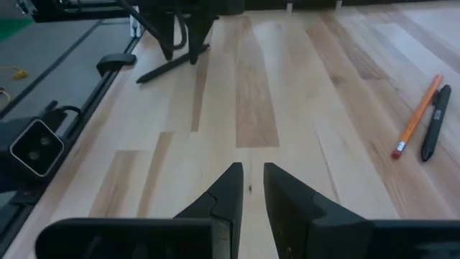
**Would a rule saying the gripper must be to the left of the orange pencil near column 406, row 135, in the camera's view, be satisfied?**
yes

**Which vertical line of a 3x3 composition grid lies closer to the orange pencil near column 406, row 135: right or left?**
right

